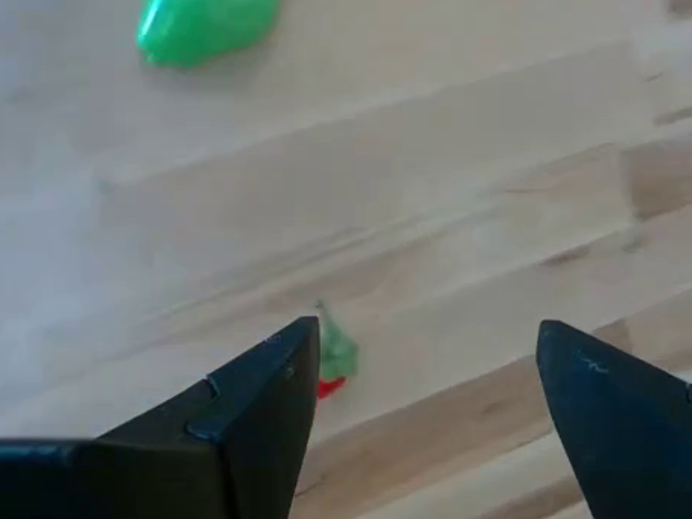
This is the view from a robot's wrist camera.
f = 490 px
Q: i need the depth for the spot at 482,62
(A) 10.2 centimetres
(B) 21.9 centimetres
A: (B) 21.9 centimetres
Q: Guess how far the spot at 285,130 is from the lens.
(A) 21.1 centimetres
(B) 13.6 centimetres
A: (A) 21.1 centimetres
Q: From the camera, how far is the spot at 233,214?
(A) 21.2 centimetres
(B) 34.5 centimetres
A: (A) 21.2 centimetres
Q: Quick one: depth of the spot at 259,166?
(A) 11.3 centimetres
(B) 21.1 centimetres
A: (B) 21.1 centimetres
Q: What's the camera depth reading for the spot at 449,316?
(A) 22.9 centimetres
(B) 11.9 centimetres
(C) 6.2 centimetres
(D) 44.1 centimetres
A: (A) 22.9 centimetres
